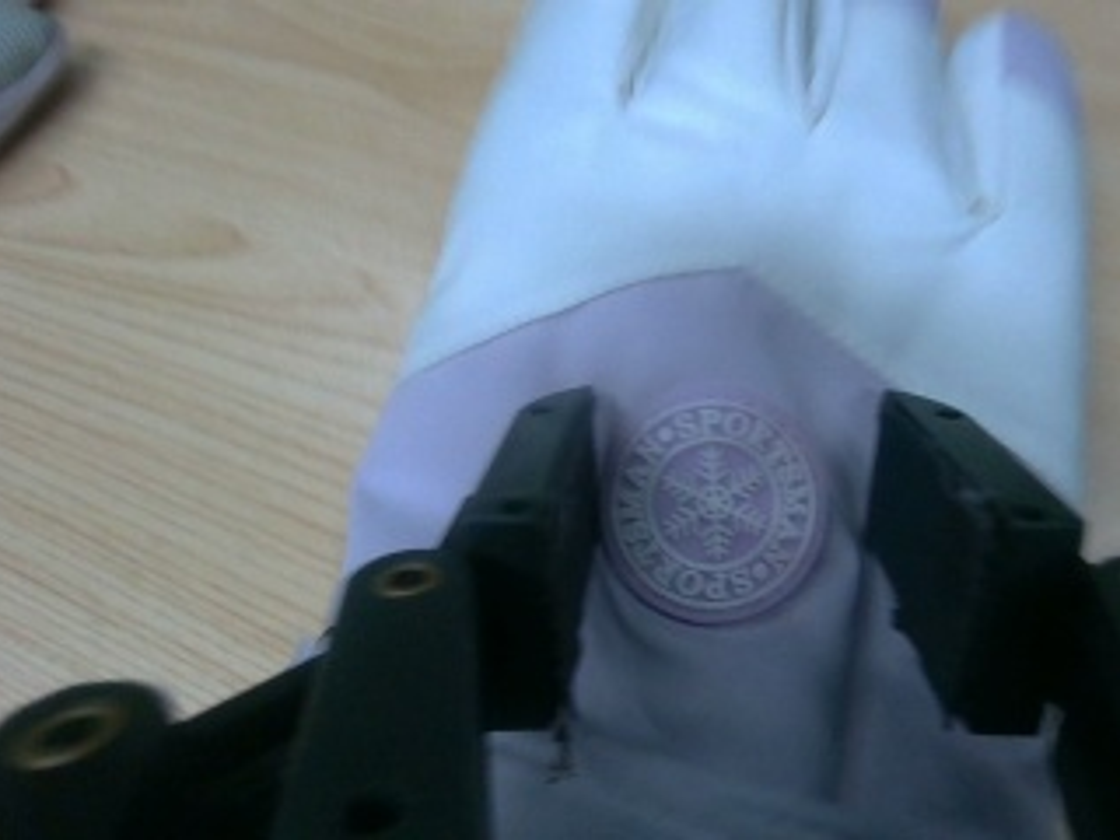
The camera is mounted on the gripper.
distance from camera to the glove at column 768, row 232, in inches?
About 4.2 in from the camera.
What's the minimum gripper opening that fits around the round embossed badge at column 715, row 516, in inches?
Probably around 1.0 in.
What's the depth of the round embossed badge at column 715, row 516 in this frame, in inches?
3.6 in, roughly.
